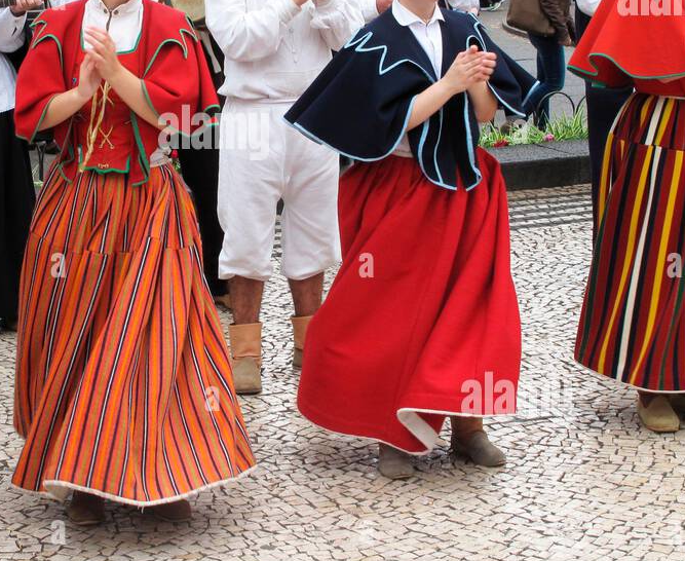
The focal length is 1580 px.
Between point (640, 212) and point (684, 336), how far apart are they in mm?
475

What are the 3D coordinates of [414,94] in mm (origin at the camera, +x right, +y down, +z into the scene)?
(239, -618, 5266)

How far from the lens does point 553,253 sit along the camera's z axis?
8635 mm

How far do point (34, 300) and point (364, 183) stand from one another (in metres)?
1.20

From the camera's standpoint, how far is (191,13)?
715 cm

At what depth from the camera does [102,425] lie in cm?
466

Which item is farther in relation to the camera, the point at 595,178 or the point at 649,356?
the point at 595,178

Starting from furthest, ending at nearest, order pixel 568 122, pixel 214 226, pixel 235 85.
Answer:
1. pixel 568 122
2. pixel 214 226
3. pixel 235 85

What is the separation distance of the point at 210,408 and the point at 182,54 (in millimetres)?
1133

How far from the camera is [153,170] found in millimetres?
5088

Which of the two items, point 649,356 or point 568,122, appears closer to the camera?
point 649,356

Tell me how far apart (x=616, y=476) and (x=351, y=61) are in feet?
5.36

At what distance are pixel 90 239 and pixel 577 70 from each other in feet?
6.49

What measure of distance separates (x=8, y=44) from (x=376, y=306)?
259 centimetres

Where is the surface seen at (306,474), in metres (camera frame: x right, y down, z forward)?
(-0.12, 0.66, 5.43)

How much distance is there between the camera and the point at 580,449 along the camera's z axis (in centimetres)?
566

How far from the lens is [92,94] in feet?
16.0

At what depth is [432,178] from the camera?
208 inches

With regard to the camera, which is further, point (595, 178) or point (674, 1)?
point (595, 178)

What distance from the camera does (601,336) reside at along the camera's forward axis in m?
5.96

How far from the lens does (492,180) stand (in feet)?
17.8

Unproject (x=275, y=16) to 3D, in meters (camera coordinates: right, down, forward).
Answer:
(-0.25, -1.01, 6.06)

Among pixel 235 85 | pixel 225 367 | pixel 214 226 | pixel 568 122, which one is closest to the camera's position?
pixel 225 367
